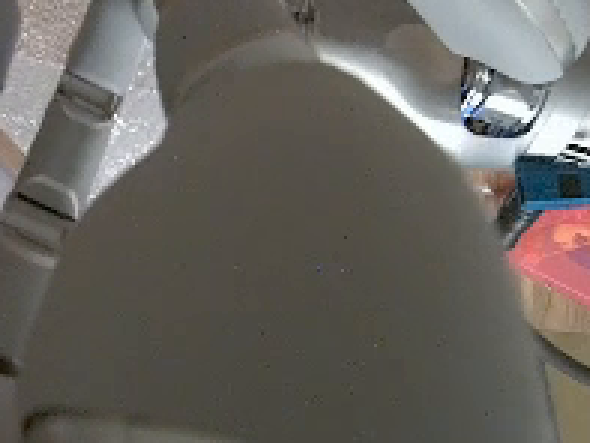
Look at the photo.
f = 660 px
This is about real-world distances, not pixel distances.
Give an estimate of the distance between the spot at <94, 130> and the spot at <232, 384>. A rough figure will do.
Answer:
4 inches
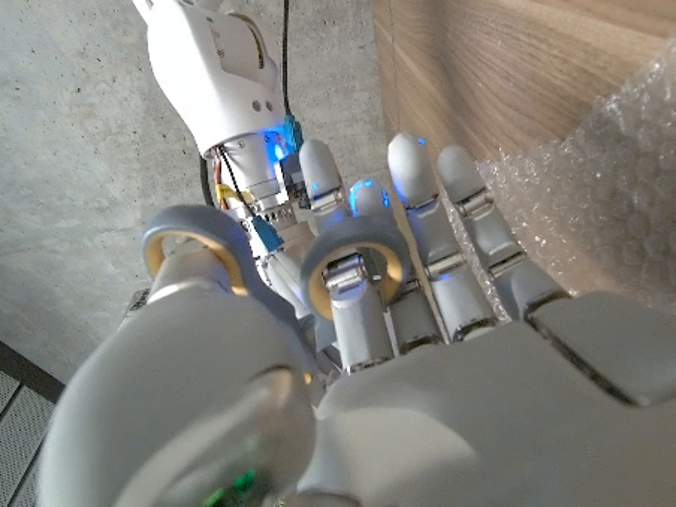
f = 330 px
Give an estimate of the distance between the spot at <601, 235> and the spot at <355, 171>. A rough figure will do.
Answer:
34 inches
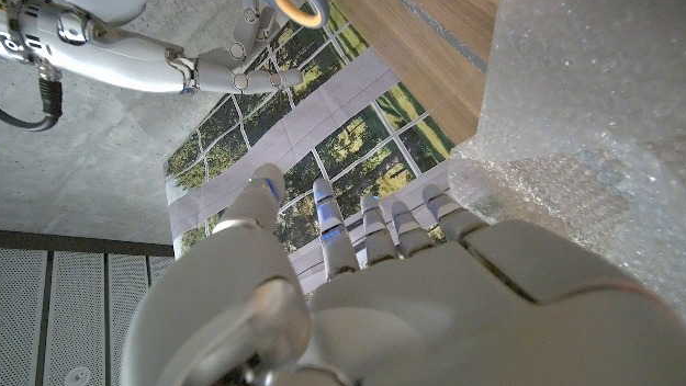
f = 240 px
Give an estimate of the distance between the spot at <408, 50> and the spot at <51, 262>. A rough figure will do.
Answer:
64 inches
